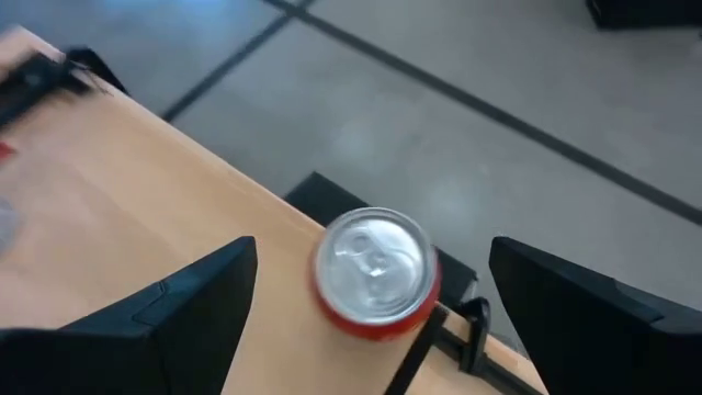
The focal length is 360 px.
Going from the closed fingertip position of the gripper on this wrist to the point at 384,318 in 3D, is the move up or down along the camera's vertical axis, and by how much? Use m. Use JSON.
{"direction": "down", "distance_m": 0.035}

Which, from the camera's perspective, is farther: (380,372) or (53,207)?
(53,207)

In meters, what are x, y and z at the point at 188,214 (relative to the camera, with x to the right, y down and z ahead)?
(-0.142, 0.018, 0.314)

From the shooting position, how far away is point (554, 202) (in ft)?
4.48

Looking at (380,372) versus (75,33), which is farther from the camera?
(75,33)

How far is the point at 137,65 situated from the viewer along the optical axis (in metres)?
1.80

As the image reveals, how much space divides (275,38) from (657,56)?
6.177 ft

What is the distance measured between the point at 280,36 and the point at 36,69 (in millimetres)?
1629

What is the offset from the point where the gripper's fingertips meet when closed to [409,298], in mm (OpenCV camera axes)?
(16, 28, 48)

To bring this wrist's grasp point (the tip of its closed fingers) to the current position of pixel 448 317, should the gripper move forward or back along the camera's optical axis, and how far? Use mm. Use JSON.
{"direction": "forward", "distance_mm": 157}

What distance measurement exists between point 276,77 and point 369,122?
0.53 metres

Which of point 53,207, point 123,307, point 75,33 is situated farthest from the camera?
point 75,33

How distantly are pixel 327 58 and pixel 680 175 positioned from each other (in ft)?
5.25

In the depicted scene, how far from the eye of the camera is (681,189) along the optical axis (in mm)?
1382

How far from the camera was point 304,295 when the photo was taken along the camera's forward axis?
0.915 feet

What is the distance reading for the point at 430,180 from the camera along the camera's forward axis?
4.663 ft

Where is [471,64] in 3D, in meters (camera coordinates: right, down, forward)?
(0.596, -0.631, 1.720)

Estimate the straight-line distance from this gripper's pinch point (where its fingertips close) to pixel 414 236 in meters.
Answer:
0.07

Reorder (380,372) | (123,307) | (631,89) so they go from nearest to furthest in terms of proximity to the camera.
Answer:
(123,307) → (380,372) → (631,89)

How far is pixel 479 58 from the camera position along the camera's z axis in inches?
68.19

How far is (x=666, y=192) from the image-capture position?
54.22 inches

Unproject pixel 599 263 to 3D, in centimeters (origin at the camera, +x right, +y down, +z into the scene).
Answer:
(89.2, 24.8, 125.0)

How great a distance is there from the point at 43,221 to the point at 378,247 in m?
0.32

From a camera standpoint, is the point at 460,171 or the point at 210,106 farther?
the point at 210,106

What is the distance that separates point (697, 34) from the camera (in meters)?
1.74

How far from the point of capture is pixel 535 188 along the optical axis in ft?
4.57

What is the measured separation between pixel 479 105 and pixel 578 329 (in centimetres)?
166.7
